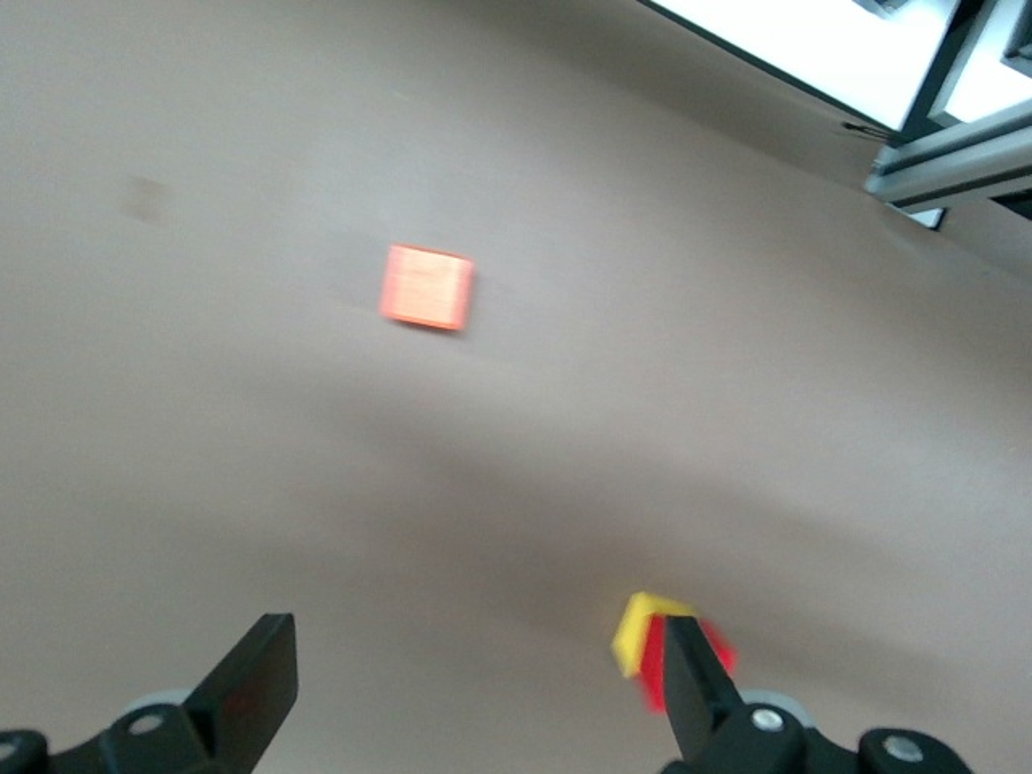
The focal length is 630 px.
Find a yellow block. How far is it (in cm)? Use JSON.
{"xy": [634, 628], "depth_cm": 49.1}
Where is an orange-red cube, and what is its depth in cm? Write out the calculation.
Position in the image: (429, 289)
Opposite edges: (420, 327), (434, 250)
Apparent span = √((434 − 420)² + (327 − 250)²) = 78 px
True span ≈ 5.2 cm
Depth = focal length × true span / apparent span = 630 × 5.2 / 78 = 42.0 cm
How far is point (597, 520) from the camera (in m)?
0.50
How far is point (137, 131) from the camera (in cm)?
43.5
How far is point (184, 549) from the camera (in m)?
0.47
